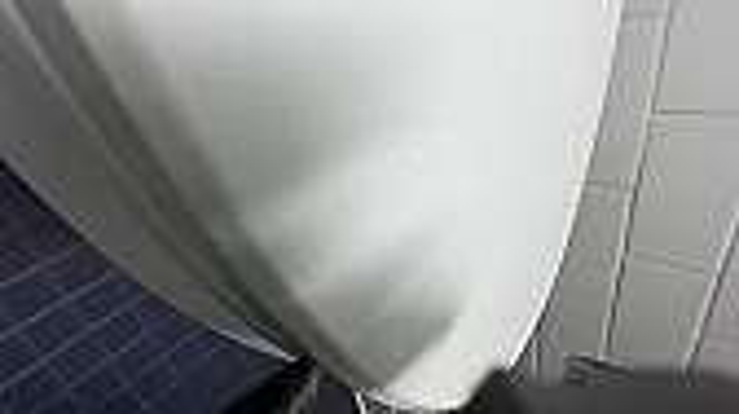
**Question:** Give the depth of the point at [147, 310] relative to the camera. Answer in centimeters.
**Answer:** Estimated at 54.6 cm.

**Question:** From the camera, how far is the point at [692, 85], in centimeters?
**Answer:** It's 32.1 cm away.

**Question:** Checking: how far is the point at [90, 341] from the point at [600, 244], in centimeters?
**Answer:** ~62.3 cm

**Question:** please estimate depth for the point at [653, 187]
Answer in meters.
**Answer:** I'd estimate 0.373 m.

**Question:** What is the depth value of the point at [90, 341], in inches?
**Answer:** Approximately 19.5 in.

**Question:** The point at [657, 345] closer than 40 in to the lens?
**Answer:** yes

